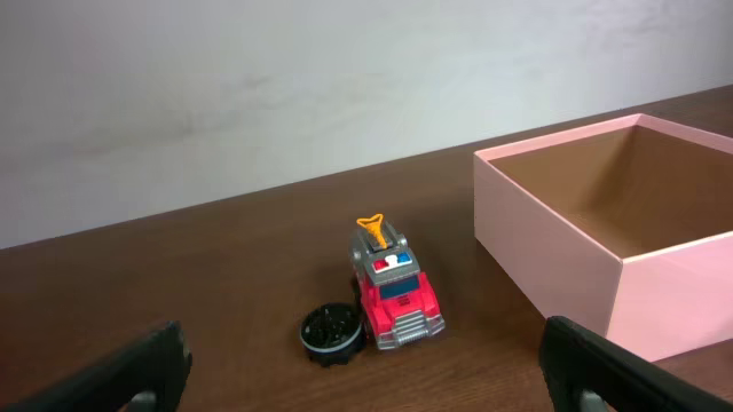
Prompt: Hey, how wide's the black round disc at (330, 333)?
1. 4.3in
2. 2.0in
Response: 2

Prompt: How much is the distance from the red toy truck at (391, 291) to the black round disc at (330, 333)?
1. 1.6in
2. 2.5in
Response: 2

